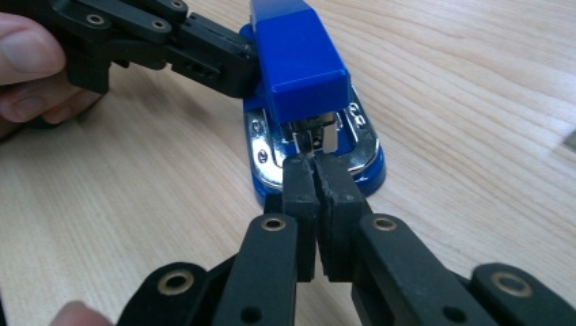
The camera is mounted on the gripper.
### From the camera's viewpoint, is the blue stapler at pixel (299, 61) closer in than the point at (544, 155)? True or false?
True

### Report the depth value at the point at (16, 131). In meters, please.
0.188 meters.

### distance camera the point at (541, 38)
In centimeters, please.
It's 15.8 centimeters away.

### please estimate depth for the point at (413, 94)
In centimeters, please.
Around 15.1 centimeters.

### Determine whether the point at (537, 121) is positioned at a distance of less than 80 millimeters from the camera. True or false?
False

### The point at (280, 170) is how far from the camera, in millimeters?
106 millimeters, roughly.

